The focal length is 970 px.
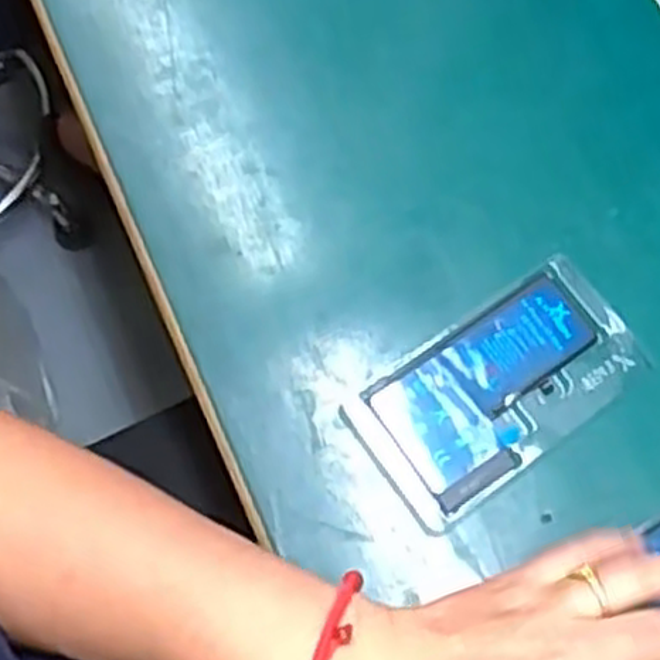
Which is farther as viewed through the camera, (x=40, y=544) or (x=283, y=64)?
(x=283, y=64)

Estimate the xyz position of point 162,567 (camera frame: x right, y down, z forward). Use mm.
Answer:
(-60, 86, 366)

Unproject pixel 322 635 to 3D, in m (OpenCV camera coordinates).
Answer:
(-0.002, 0.105, 0.339)

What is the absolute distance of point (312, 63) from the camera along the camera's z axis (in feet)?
1.638

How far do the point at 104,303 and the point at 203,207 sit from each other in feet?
2.807

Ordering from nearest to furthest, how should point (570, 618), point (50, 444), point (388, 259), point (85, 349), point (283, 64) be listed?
point (570, 618) → point (50, 444) → point (388, 259) → point (283, 64) → point (85, 349)

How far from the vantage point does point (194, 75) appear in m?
0.492

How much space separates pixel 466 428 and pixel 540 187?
128 mm

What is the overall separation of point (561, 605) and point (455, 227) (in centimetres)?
18.9

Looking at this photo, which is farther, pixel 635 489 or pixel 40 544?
pixel 635 489

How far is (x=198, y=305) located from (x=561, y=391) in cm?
16.8

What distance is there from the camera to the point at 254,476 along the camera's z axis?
16.69 inches

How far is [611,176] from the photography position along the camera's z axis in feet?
1.517

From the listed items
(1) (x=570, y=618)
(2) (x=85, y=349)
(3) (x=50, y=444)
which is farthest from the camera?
(2) (x=85, y=349)

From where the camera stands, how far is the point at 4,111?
1.272m

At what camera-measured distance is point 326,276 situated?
45.3 centimetres

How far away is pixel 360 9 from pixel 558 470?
0.265m

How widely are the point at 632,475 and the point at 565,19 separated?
24.4 cm

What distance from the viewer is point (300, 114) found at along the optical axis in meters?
0.483

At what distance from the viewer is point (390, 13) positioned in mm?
513

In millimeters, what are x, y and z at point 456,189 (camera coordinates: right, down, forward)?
(62, -69, 467)

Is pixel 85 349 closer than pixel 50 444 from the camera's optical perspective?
No

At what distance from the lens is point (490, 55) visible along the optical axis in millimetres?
493
